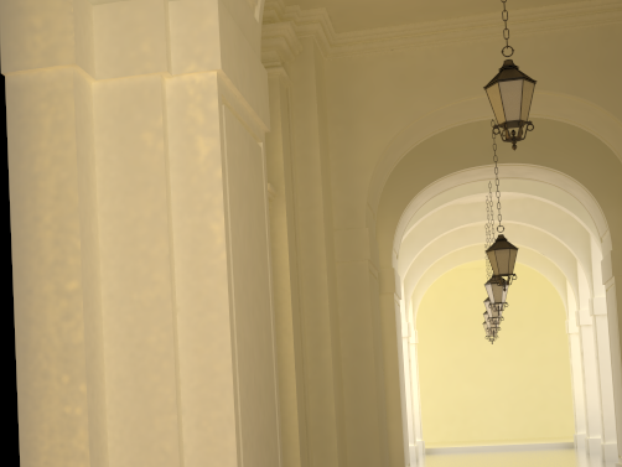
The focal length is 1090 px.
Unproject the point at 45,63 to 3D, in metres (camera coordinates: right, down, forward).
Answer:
(-1.43, -0.91, 5.85)

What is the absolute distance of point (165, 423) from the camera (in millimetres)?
5809

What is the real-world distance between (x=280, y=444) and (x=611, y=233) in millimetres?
12515

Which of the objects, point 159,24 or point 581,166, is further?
point 581,166

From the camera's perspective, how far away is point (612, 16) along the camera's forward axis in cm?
1437

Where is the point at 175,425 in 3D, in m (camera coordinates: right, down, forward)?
(-0.74, 1.04, 5.80)

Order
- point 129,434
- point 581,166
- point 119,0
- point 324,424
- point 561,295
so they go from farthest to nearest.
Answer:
point 561,295
point 581,166
point 324,424
point 119,0
point 129,434

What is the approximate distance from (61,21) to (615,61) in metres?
10.0

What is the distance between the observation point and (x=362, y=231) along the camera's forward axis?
14.5 meters

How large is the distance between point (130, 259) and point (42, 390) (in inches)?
34.7

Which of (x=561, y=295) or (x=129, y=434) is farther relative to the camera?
(x=561, y=295)

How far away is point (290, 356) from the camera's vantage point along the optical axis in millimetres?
12650

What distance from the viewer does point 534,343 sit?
131 feet

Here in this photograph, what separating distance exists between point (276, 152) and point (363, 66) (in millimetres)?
2487

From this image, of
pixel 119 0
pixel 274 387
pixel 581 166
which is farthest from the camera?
pixel 581 166

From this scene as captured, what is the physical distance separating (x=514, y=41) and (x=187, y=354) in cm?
978

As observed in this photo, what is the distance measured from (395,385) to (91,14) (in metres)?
13.3

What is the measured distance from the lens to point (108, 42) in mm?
6149

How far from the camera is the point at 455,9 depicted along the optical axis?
46.8 ft

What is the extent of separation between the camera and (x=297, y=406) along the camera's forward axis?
41.3ft

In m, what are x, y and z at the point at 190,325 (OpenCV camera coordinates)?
(-0.67, 0.51, 5.97)

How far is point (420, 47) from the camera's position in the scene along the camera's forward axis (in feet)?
48.5

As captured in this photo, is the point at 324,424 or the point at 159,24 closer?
the point at 159,24
